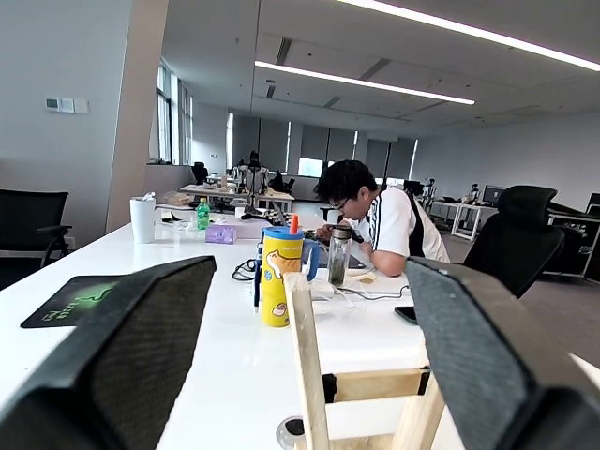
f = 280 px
I want to know how far point (182, 332) is from the camera. Round it. 3 inches
Who's closer to the camera, point (292, 247) or point (187, 287)? point (187, 287)
Less than 20 inches between the lens and point (240, 279)? nope
